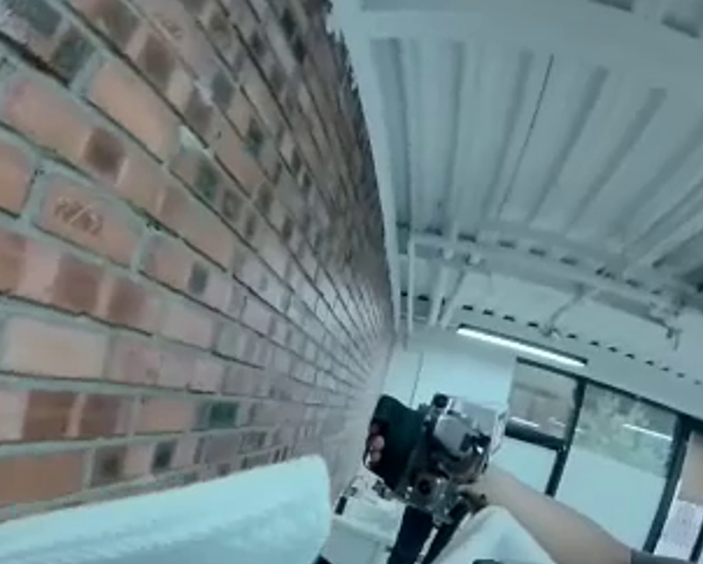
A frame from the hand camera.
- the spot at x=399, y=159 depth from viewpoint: 204.6 cm
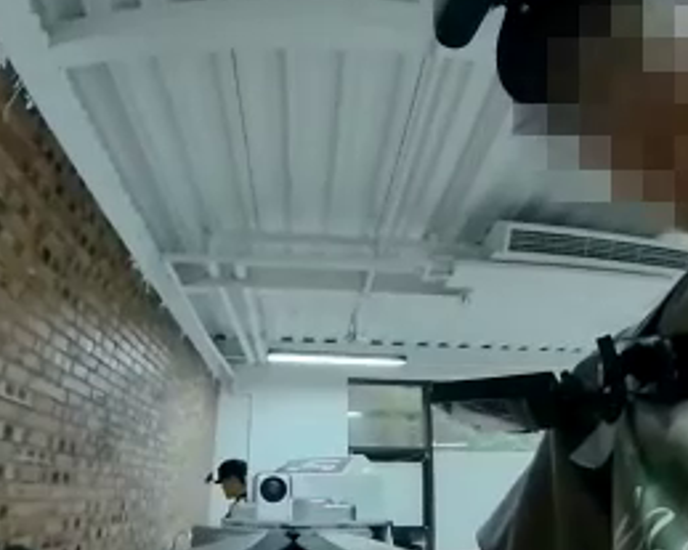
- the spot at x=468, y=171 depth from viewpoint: 212.3 cm
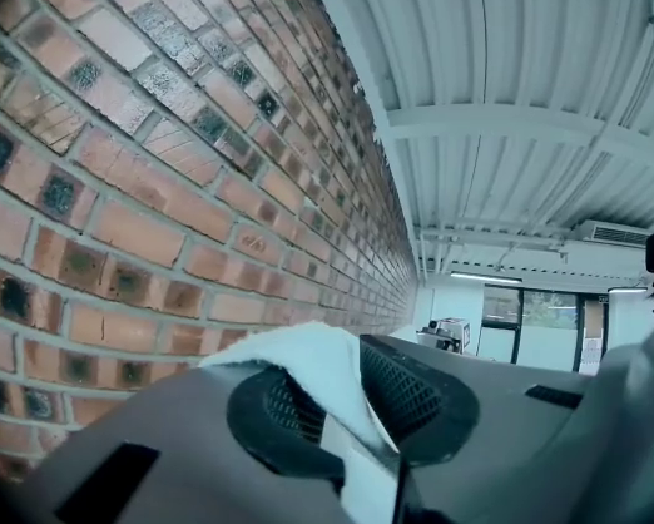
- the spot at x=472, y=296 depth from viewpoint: 313.1 cm
